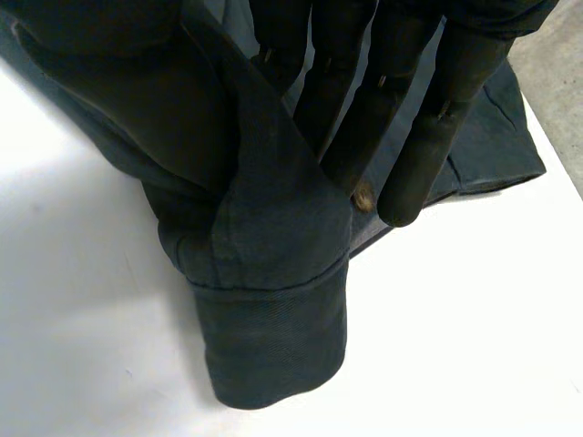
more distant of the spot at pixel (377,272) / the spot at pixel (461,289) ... The spot at pixel (461,289).
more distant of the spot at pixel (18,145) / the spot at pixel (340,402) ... The spot at pixel (340,402).
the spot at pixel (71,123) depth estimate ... 5.3 inches.
